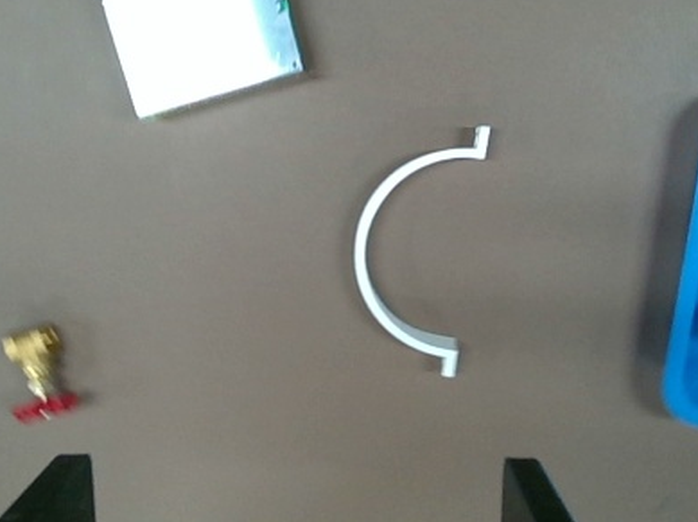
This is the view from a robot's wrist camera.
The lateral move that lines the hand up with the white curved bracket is 0.086 meters right.
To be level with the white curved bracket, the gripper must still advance 0.386 meters.
